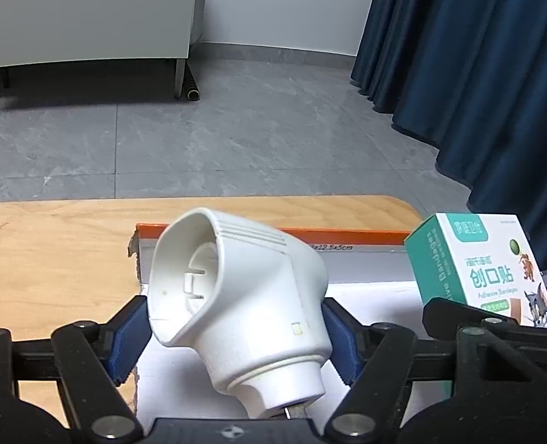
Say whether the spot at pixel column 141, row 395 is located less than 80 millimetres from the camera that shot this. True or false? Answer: False.
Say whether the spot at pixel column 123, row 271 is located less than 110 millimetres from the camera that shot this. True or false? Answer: False.
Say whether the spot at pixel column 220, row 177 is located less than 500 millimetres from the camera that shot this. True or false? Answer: False.
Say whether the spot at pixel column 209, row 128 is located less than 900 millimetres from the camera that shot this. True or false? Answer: False.
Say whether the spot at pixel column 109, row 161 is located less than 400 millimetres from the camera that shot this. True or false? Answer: False.
